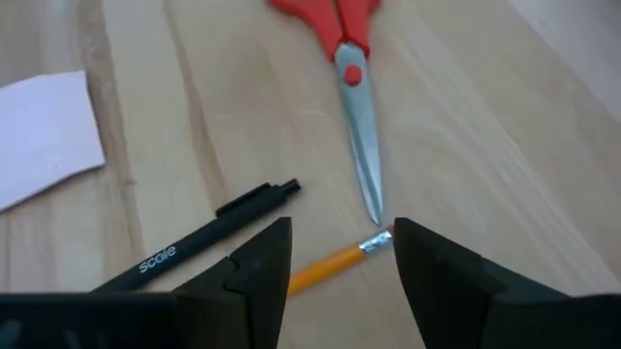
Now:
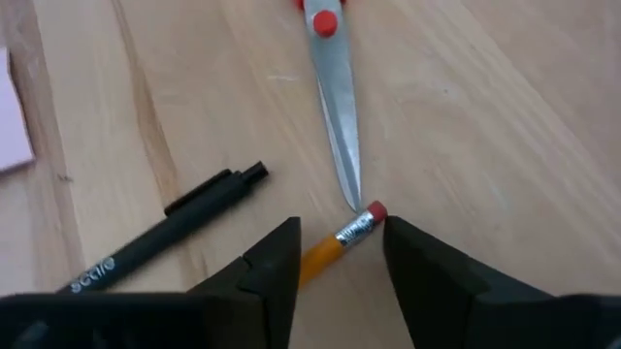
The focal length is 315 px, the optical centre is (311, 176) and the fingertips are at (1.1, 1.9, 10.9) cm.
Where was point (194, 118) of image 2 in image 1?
[241, 142]
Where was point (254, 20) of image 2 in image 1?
[294, 69]
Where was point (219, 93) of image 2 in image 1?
[263, 123]
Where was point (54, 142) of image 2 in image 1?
[122, 152]
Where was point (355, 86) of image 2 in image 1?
[375, 125]
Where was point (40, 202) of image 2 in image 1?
[108, 199]
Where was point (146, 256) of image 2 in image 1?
[198, 247]
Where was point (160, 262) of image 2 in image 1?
[208, 253]
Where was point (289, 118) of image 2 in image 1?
[320, 146]
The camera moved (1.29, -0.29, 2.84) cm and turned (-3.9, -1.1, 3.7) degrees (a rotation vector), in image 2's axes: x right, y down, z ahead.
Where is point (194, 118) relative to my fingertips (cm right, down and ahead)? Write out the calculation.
Match in image 1: (241, 142)
Lens distortion: small
Without the rotation = (241, 142) rotated by (3.9, 1.1, -3.7) degrees = (244, 125)
Parallax in x = 244 - 194 = 50 px
Pixels from centre = 244 - 311 = -67 px
Depth = (focal length * move right - pixels from centre * move ahead) / parallax = (315 * 1.29 - (-67) * 2.84) / 50 = (406.35 - (-190.28)) / 50 = 596.63 / 50 = 11.9 cm
Right of the camera = (x - centre x) * depth / focal length = (194 - 311) * 11.9 / 315 = -4.4 cm
Down from the camera = (y - centre y) * depth / focal length = (118 - 176) * 11.9 / 315 = -2.2 cm
From the fingertips = (right, down, depth) - fingertips = (-4.4, -2.2, 11.9) - (1.1, 1.9, 10.9) = (-5.5, -4.1, 1.0) cm
If I closed now, would that point be between the fingertips? no
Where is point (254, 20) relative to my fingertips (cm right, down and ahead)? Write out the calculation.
Match in image 1: (294, 69)
Lens distortion: small
Without the rotation = (294, 69) rotated by (3.9, 1.1, -3.7) degrees = (292, 46)
Parallax in x = 292 - 254 = 38 px
Pixels from centre = 292 - 311 = -19 px
Depth = (focal length * move right - pixels from centre * move ahead) / parallax = (315 * 1.29 - (-19) * 2.84) / 38 = (406.35 - (-53.96)) / 38 = 460.31 / 38 = 12.1 cm
Right of the camera = (x - centre x) * depth / focal length = (254 - 311) * 12.1 / 315 = -2.2 cm
Down from the camera = (y - centre y) * depth / focal length = (20 - 176) * 12.1 / 315 = -6.0 cm
From the fingertips = (right, down, depth) - fingertips = (-2.2, -6.0, 12.1) - (1.1, 1.9, 10.9) = (-3.3, -7.9, 1.2) cm
If I closed now, would that point be between the fingertips? no
